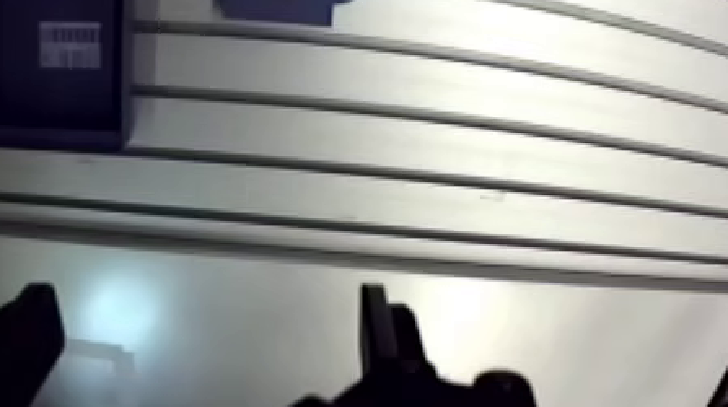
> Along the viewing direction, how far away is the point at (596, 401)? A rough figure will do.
About 60 centimetres.
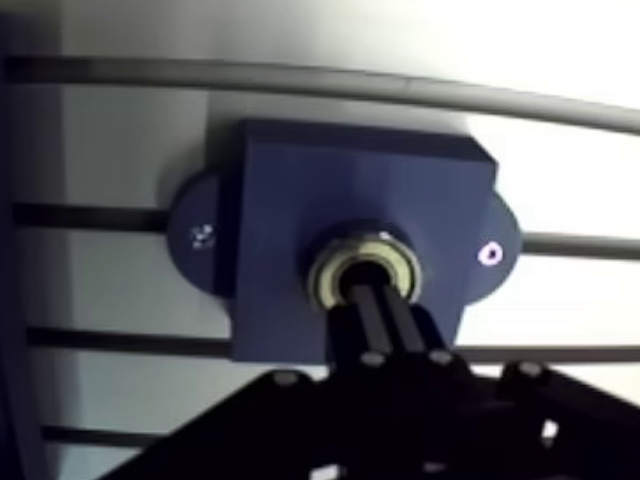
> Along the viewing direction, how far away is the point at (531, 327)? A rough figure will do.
About 26 centimetres.
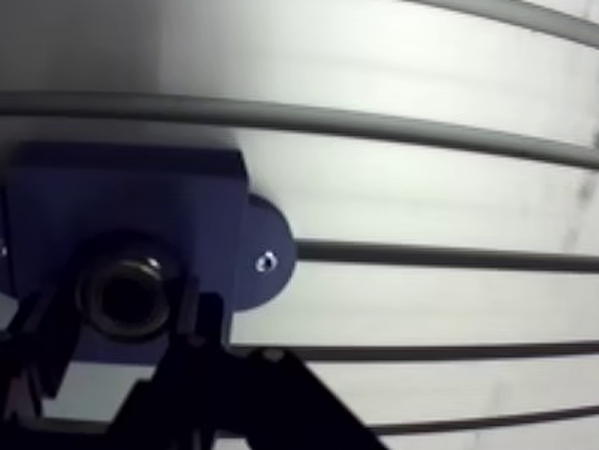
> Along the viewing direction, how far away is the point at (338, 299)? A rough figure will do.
About 23 centimetres.
